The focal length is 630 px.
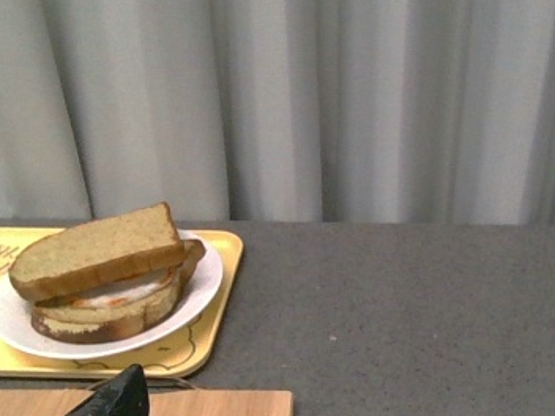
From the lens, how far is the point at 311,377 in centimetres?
50.4

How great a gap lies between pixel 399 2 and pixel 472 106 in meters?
0.142

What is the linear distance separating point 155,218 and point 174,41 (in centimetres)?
19.3

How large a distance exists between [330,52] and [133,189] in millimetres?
275

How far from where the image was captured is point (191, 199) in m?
0.744

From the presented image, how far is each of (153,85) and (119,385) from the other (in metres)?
0.606

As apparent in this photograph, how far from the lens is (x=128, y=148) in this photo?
724 mm

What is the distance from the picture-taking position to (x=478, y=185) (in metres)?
0.716

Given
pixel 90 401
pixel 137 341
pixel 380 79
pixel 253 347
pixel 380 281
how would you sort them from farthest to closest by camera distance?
pixel 380 79 > pixel 380 281 > pixel 253 347 > pixel 137 341 > pixel 90 401

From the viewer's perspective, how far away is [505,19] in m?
0.629

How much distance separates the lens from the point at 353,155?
73.2cm

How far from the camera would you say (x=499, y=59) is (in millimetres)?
648

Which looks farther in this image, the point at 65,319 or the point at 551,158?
the point at 551,158

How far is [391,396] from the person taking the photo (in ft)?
1.565

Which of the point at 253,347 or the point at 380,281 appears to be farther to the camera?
the point at 380,281

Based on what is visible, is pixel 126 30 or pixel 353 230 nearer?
pixel 126 30

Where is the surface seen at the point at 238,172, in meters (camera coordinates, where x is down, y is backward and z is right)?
(-0.041, -0.752, -0.044)

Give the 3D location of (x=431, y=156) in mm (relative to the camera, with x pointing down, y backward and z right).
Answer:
(-60, -723, 180)

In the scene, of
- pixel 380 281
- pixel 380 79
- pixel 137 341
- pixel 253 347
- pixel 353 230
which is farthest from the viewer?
pixel 353 230

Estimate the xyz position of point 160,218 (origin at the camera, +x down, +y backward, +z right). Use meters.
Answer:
(0.010, -0.578, -0.104)

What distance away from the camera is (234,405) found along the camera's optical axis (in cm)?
46.2

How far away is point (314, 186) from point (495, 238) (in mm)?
217

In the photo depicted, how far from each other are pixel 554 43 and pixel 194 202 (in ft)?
1.402
